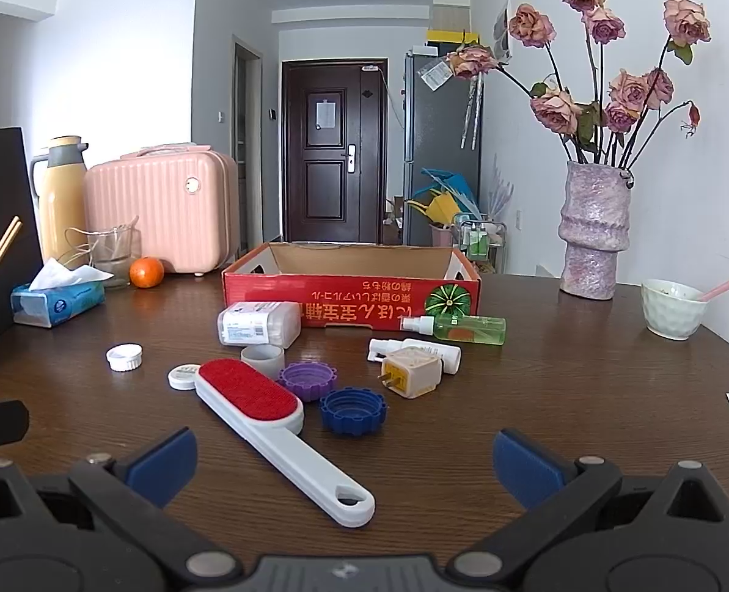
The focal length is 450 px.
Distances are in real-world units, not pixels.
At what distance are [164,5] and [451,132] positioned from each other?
7.532ft

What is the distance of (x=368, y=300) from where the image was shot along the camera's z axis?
1.844ft

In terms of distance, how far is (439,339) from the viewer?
549 mm

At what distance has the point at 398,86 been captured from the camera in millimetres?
4622

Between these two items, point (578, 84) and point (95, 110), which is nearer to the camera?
point (578, 84)

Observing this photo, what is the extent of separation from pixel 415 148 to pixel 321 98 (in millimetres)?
2082

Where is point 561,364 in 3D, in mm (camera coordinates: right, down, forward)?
(228, 76, 487)

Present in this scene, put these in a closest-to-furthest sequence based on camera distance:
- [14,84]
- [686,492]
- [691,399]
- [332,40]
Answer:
[686,492] < [691,399] < [14,84] < [332,40]

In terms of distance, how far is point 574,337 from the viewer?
1.864 feet

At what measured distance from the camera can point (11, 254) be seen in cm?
56.6

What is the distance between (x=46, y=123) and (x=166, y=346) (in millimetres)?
3535

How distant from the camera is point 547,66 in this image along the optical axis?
1542 mm

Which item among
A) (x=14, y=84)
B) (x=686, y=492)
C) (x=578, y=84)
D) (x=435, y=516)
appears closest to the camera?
(x=686, y=492)

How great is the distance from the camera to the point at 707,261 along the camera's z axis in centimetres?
63.7

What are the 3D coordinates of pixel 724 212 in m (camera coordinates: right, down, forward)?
(0.610, -0.151, 0.582)

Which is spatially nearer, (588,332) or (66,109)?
(588,332)

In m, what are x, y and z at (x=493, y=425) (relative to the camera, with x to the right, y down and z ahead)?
(0.112, 0.110, 0.370)

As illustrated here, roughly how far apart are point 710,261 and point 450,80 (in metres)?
2.811

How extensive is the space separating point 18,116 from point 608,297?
4180 millimetres

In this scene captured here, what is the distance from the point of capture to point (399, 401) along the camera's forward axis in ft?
1.335

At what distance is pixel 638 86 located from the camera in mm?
546

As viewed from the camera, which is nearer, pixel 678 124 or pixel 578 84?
pixel 678 124

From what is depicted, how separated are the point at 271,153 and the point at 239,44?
133.8 cm
